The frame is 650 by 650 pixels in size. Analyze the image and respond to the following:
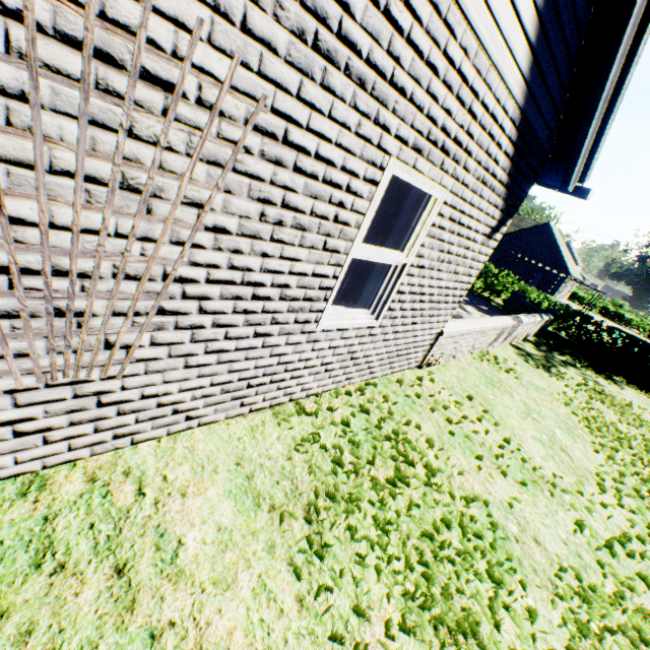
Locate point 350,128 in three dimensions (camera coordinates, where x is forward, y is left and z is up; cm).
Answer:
(213, -17, 129)

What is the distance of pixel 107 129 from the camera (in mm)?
1373

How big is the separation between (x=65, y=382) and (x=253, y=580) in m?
1.63

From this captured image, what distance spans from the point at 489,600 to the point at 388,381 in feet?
8.80

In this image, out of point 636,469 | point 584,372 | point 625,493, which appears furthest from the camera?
point 584,372

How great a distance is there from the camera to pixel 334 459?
303 cm

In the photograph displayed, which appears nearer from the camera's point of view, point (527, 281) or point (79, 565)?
point (79, 565)

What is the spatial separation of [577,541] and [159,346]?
471cm

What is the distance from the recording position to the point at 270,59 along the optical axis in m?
1.61

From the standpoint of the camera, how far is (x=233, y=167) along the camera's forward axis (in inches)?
70.4

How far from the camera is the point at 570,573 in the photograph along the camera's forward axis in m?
3.17

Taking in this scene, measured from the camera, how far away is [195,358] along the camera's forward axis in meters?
2.38

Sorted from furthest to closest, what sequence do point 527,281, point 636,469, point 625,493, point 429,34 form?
point 527,281 → point 636,469 → point 625,493 → point 429,34

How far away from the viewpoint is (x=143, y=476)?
7.56ft

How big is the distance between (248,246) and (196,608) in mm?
2100

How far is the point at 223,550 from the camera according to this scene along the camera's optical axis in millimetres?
2061

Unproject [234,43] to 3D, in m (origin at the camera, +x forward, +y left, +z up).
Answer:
(1.48, 0.41, 1.29)

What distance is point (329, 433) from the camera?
3.39m

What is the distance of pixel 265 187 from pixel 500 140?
9.04 ft

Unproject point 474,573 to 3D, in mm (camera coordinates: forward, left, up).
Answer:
(2705, -1247, -2067)

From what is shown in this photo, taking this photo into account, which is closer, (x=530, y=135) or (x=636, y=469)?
(x=530, y=135)

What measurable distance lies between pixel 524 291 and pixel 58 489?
938 inches
